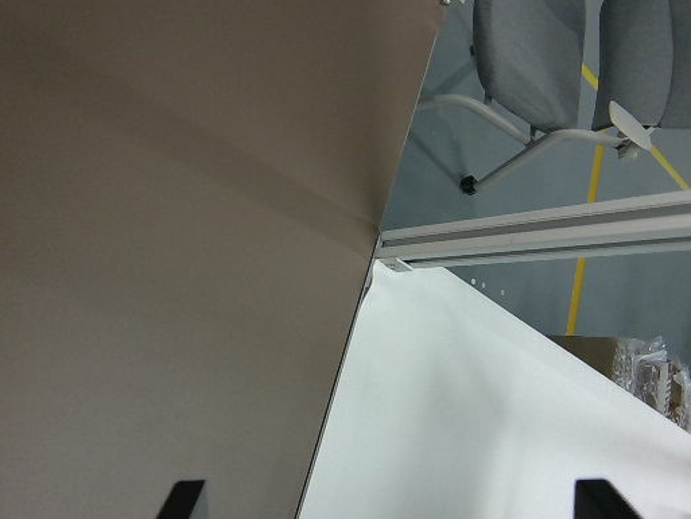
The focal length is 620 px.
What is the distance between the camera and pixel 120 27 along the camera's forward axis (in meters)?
0.433

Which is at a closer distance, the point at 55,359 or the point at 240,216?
the point at 55,359

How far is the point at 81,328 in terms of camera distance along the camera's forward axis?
405 mm

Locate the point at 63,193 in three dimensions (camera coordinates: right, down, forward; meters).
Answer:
(-0.183, -0.043, 0.404)

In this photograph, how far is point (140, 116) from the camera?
43.8 cm

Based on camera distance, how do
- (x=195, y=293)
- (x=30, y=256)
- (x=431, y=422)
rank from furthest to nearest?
(x=431, y=422) > (x=195, y=293) > (x=30, y=256)

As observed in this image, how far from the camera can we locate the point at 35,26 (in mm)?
399

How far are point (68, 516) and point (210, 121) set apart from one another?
0.288 m

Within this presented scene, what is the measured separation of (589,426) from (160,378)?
59.6 centimetres

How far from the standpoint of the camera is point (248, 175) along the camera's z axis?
1.603 feet

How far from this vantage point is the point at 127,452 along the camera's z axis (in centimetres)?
41.8

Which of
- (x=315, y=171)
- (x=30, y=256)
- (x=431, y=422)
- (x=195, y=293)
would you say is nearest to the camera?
(x=30, y=256)

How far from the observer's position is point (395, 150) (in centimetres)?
58.7

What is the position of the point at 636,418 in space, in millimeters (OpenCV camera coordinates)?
(413, 226, 886)

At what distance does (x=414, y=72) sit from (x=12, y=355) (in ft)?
1.409

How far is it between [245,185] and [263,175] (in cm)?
1.8

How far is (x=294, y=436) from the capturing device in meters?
0.503

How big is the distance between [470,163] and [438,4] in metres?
1.126

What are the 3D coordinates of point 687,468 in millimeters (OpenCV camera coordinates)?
(533, 325, 970)

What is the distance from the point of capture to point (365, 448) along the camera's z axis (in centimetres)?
56.5

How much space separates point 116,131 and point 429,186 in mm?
1227

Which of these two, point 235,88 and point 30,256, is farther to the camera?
point 235,88

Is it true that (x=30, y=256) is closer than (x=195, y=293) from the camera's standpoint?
Yes
